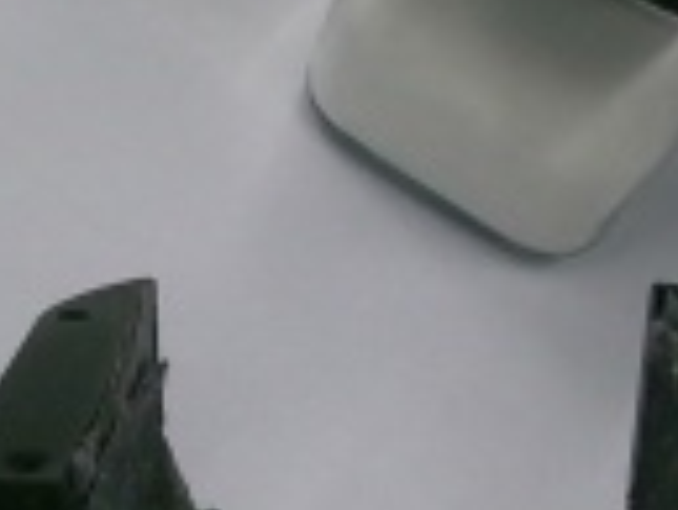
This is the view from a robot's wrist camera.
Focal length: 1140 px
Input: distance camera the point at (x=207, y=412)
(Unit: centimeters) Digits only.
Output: 19.4
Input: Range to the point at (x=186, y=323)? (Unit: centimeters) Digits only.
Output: 20.4
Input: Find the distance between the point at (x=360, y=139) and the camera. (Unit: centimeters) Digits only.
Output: 23.5
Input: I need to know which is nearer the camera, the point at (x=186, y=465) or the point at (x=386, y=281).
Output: point at (x=186, y=465)
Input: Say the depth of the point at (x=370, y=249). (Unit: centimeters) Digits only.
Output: 22.8
